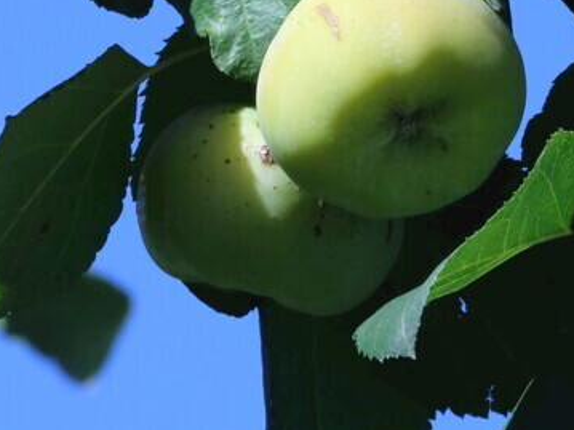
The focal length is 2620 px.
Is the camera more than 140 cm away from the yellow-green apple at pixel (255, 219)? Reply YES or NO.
NO.
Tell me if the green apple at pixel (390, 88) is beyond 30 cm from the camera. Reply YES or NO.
YES.
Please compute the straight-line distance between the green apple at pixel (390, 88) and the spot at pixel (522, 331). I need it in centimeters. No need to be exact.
7 cm.
